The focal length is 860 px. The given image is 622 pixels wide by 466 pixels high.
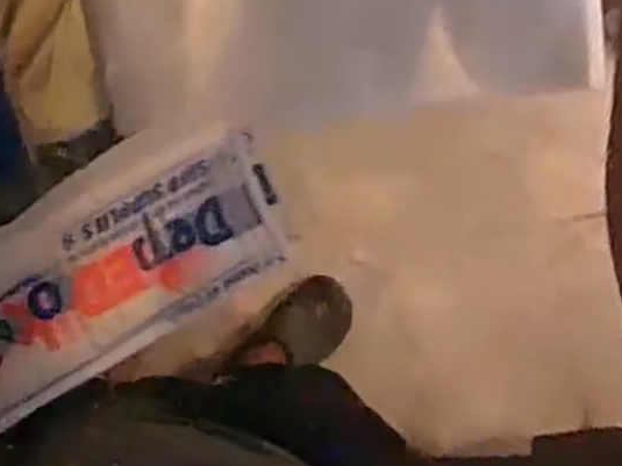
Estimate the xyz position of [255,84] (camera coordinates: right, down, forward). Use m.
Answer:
(-0.042, -0.108, 0.617)

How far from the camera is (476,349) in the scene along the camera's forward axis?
1.446 meters

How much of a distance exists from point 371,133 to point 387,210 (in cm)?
12.9

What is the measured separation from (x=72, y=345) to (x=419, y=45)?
31.2 centimetres

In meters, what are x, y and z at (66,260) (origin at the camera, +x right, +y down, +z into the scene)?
(-0.155, 0.018, 0.525)

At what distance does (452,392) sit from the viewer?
4.802 ft

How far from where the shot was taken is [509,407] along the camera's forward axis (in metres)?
1.442

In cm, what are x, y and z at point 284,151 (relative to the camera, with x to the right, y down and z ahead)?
(-4.9, -13.2, 138.4)

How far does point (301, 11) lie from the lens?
61.1 cm

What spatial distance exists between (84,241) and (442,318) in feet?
3.267

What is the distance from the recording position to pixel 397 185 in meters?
1.413

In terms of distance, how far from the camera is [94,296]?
53.8 centimetres

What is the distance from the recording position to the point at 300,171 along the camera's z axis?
1400 mm

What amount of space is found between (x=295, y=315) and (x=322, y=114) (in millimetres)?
751

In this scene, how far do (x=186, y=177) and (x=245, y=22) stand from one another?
128 mm

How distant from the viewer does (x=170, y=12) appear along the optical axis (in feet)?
2.040

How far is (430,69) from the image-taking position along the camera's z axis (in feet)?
2.020
